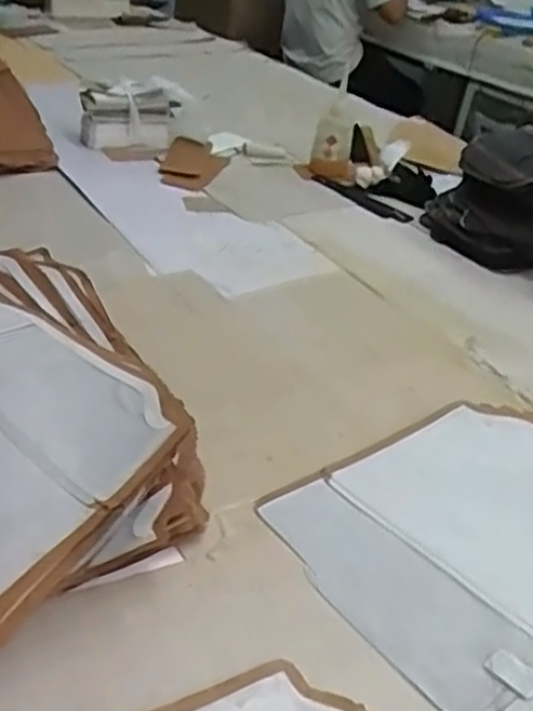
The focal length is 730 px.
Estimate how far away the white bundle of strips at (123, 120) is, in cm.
125.2
